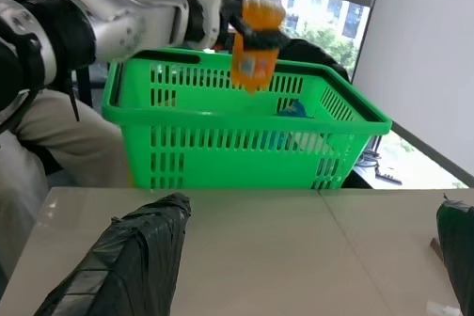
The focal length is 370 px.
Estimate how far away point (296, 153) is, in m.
0.524
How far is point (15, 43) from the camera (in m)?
0.254
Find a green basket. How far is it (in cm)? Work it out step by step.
Pixel: (260, 138)
Opposite edges: (105, 118), (389, 119)
Size in the image = sqrt((389 - 105)^2 + (119 - 118)^2) = 284 px
True size ≈ 37.2 cm
Depth = focal length * true size / size in the image = 370 * 37.2 / 284 = 48.5 cm
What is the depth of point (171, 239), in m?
0.088
